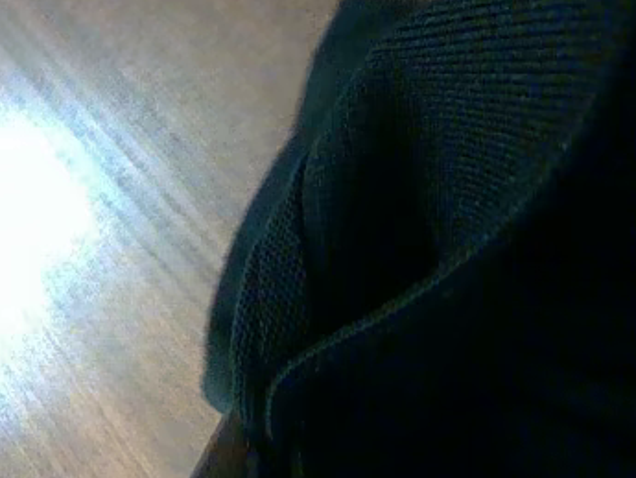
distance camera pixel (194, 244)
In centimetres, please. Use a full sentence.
In this image, the depth of pixel (194, 244) is roughly 22.5 centimetres.
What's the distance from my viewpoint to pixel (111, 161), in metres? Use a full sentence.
Pixel (111, 161) has a depth from the camera of 0.234 metres.
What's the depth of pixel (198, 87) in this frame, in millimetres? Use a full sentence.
Pixel (198, 87) is at a depth of 220 millimetres.
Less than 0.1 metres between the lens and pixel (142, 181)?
No
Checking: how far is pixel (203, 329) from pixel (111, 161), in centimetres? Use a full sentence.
The distance from pixel (203, 329) to pixel (111, 161) is 7.7 centimetres.
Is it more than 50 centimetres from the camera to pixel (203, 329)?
No
